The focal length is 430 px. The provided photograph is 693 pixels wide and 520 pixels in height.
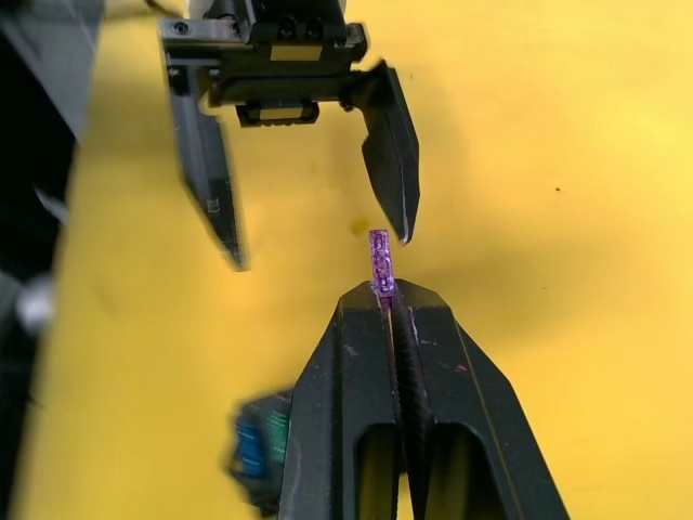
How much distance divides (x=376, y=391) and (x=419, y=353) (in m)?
0.011

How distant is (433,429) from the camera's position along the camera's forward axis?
0.060m

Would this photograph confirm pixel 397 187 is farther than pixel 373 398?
Yes

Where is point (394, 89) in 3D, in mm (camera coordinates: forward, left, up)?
(185, -21, 73)

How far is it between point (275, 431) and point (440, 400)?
0.126 meters

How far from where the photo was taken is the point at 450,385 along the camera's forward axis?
64 millimetres

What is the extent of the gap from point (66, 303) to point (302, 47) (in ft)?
0.656

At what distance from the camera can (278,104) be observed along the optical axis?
19.6 centimetres

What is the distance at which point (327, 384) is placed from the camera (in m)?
0.066

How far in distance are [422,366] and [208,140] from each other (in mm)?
115

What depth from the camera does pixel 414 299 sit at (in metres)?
0.083

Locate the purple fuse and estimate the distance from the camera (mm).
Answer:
(381, 261), 102 mm

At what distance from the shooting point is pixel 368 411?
0.059 meters

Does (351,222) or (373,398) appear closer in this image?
(373,398)

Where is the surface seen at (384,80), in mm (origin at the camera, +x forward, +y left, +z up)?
(189, -17, 79)

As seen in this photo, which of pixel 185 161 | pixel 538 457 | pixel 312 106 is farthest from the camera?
pixel 312 106

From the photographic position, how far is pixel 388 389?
62 mm

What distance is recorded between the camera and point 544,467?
0.188 ft
